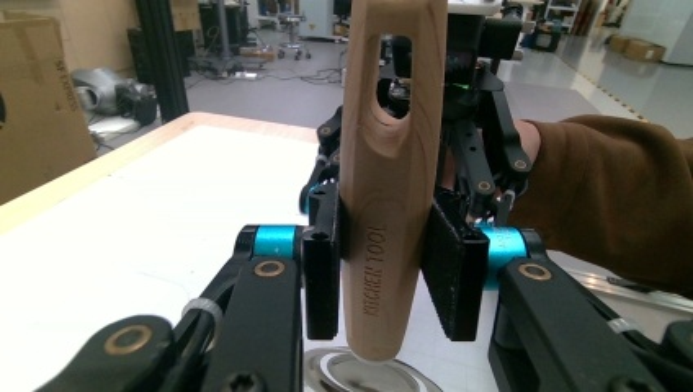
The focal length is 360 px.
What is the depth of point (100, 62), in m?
2.666
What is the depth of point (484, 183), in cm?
17.8
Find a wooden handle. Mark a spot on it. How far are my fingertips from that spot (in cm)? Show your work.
Where the fingertips would meet: at (377, 219), depth ≈ 11.4 cm
Wooden handle: at (388, 154), depth ≈ 8.3 cm
Forward = object depth - fingertip depth = 8.3 - 11.4 = -3.1 cm
Right of the fingertips ≈ 0.0 cm
Down from the fingertips ≈ -1.7 cm
Distance = sqrt(forward^2 + right^2 + down^2) = sqrt((-3.1)^2 + 0.0^2 + (-1.7)^2) = 3.5 cm
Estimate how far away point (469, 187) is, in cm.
18.0
